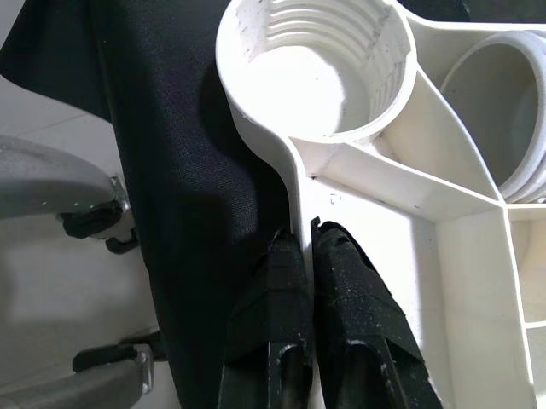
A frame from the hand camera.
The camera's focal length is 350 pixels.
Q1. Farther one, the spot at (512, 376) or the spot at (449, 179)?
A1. Seen from the camera, of the spot at (512, 376) and the spot at (449, 179) the further one is the spot at (449, 179).

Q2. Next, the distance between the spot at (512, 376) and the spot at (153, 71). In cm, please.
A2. Taking depth into account, the spot at (512, 376) and the spot at (153, 71) are 17.8 centimetres apart.

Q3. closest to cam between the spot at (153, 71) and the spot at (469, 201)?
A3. Looking at the spot at (153, 71) and the spot at (469, 201), the camera sits closer to the spot at (469, 201).

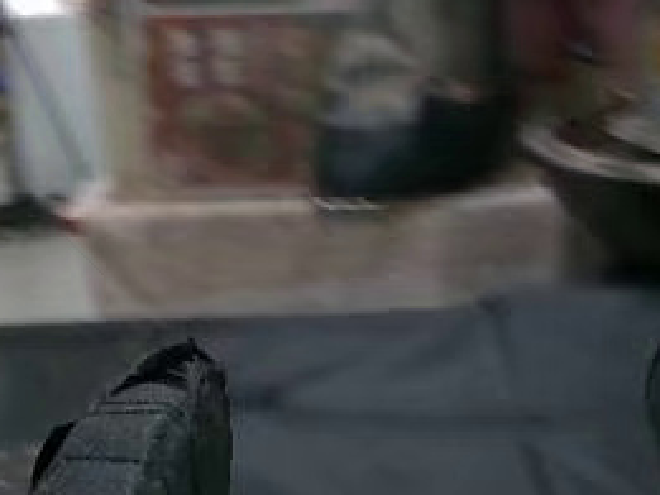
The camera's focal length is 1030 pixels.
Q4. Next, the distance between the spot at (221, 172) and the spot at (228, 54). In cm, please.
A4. Taking depth into account, the spot at (221, 172) and the spot at (228, 54) are 11.9 centimetres apart.

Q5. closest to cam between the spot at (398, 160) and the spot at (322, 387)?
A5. Looking at the spot at (398, 160) and the spot at (322, 387), the camera sits closer to the spot at (322, 387).

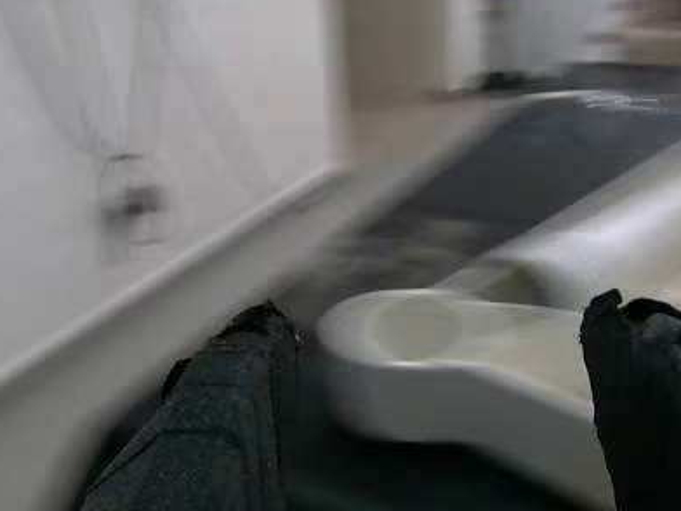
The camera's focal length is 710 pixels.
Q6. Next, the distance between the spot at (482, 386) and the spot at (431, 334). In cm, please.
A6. Taking depth into account, the spot at (482, 386) and the spot at (431, 334) are 4.3 centimetres apart.

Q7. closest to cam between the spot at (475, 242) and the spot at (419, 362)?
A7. Looking at the spot at (475, 242) and the spot at (419, 362), the camera sits closer to the spot at (419, 362).

